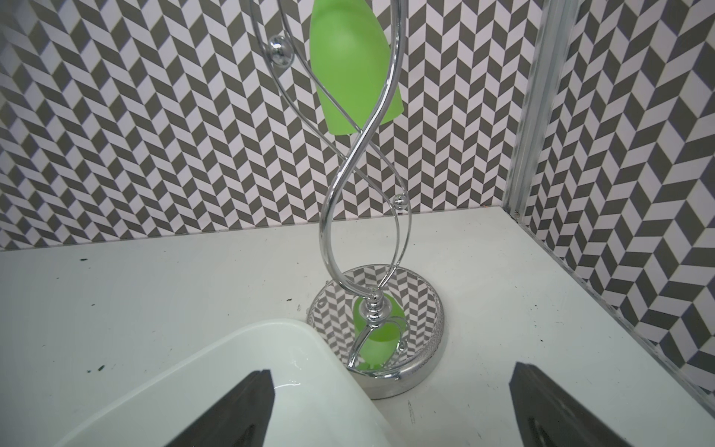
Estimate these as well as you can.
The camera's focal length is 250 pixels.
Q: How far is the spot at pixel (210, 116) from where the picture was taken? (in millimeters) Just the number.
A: 397
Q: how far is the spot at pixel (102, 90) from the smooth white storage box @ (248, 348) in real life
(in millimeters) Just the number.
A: 447
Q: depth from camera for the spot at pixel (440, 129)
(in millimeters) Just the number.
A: 430
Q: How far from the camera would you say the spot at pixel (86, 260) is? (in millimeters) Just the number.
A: 388
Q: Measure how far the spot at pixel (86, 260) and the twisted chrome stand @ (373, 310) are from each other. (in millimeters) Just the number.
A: 470
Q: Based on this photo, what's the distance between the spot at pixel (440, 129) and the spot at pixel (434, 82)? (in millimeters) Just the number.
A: 68
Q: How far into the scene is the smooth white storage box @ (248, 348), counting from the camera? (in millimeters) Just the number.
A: 188
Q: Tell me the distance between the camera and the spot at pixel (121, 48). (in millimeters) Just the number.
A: 344
